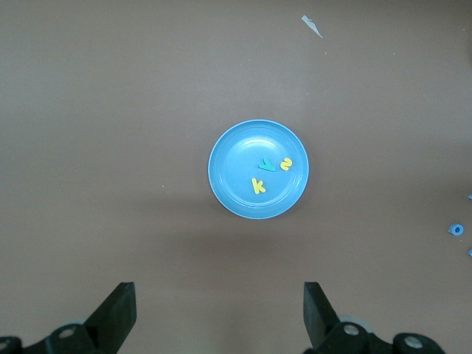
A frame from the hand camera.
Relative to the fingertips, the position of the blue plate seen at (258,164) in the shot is higher.
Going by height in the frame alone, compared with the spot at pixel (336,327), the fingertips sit higher.
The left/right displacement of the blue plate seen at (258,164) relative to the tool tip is 2 in right.
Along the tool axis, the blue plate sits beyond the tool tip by 17 in.
